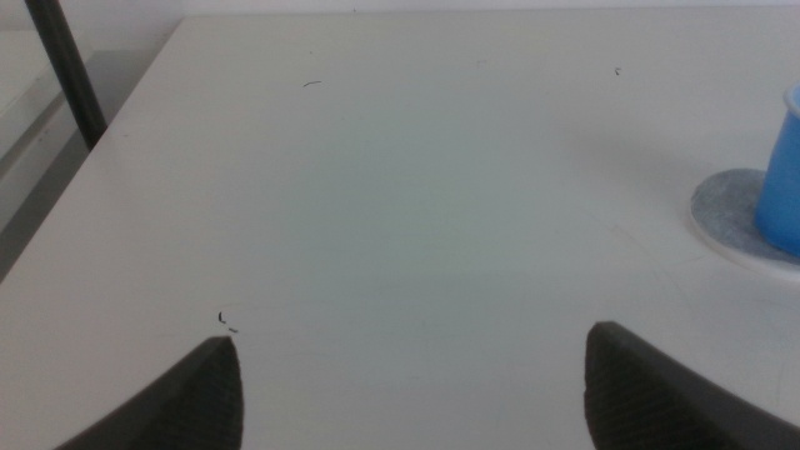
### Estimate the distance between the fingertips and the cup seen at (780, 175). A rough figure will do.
roughly 0.25 meters

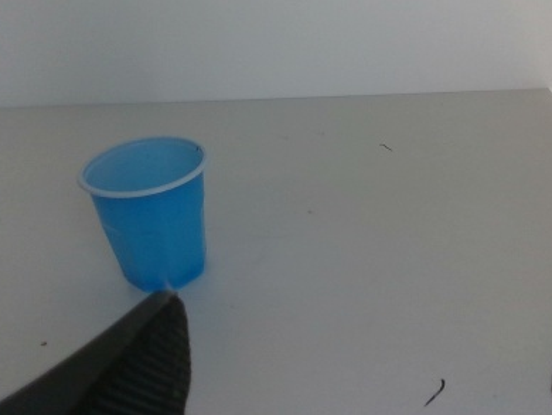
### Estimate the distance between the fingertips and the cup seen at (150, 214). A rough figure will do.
roughly 0.25 meters

